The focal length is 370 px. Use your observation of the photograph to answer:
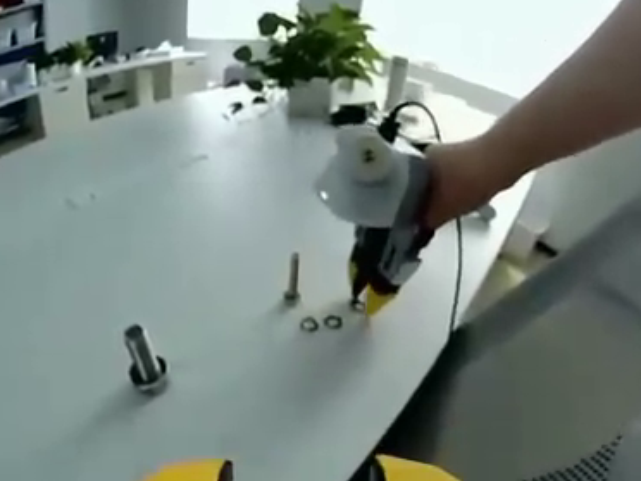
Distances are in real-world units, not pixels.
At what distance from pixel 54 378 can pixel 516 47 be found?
9.552 ft

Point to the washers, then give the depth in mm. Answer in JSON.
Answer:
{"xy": [309, 323], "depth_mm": 369}

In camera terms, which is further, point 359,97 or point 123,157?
point 359,97

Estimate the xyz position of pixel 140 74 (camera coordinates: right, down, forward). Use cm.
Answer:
(-175.1, -175.2, 311.2)

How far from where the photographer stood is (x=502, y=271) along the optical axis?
1.913 m

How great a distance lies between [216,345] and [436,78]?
2766 mm

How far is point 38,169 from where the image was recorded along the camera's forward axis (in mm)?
669

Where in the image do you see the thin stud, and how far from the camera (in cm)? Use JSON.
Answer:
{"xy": [292, 281], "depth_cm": 38.6}

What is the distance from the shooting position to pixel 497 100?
2.350m

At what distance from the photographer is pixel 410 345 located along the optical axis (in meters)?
0.360

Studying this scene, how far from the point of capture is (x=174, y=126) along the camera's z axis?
3.009 ft

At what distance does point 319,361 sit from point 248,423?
9.3cm

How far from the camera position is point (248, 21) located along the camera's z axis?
335.8 centimetres

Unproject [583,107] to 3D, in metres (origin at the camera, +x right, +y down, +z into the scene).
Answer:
(0.198, -0.110, 0.211)

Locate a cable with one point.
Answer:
(457, 268)

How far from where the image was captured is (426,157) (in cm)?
29.3

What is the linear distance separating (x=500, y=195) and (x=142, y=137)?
34.46 inches

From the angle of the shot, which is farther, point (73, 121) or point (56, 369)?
point (73, 121)

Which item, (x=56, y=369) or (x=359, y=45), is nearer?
(x=56, y=369)

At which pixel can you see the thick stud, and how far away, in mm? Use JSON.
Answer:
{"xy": [142, 361], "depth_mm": 259}

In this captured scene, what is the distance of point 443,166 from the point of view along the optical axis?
0.289 meters

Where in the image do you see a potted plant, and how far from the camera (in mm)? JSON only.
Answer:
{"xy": [314, 52], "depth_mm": 925}
